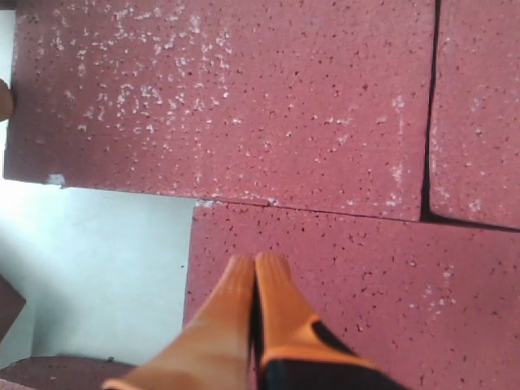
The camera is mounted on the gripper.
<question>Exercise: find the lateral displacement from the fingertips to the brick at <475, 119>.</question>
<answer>3.8 in right</answer>
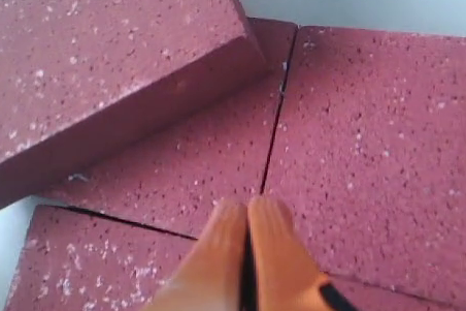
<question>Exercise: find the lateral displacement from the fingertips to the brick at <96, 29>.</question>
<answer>2.8 in left</answer>
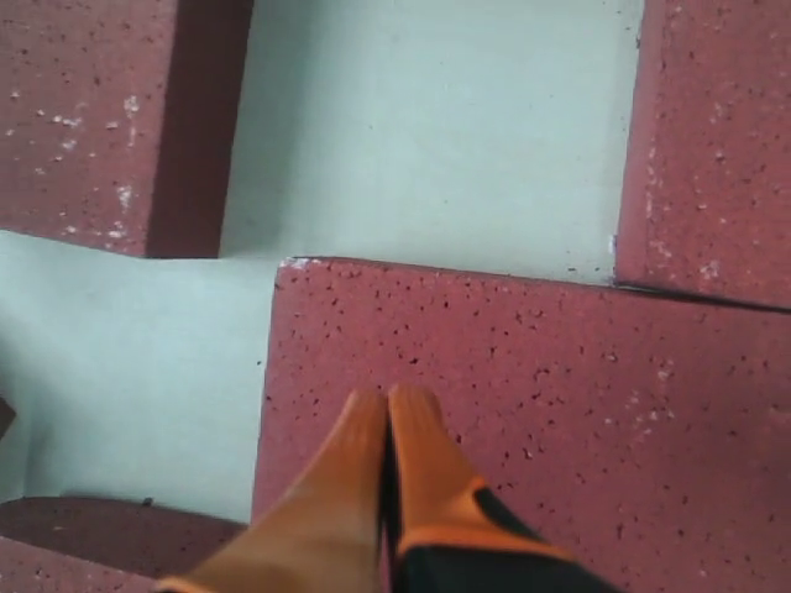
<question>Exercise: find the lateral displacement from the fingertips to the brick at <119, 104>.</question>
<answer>3.8 in left</answer>
